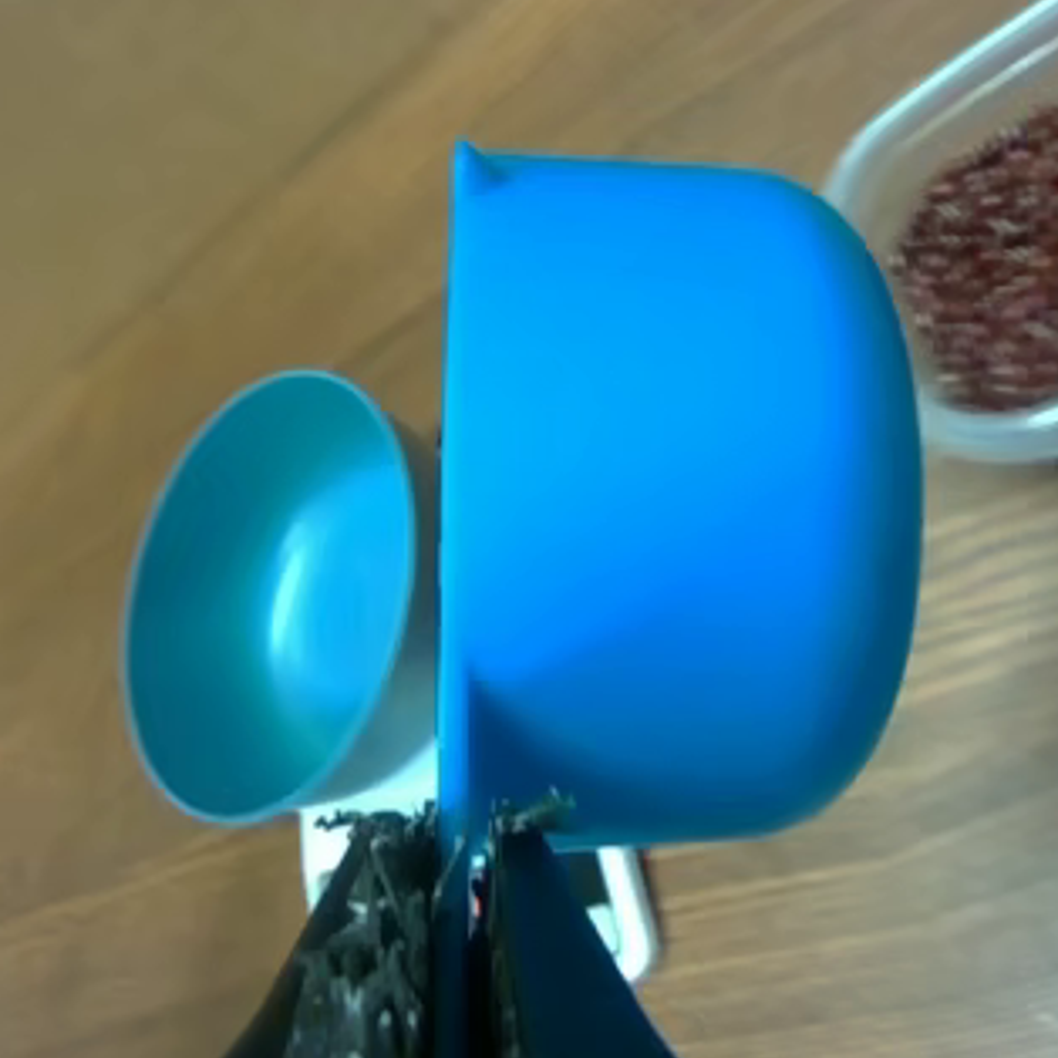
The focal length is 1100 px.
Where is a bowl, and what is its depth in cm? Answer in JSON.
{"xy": [281, 577], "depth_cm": 47.5}
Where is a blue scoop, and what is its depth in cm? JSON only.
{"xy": [678, 392], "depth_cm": 9.5}
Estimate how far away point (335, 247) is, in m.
0.604
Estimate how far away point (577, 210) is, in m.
0.104
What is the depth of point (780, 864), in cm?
34.7
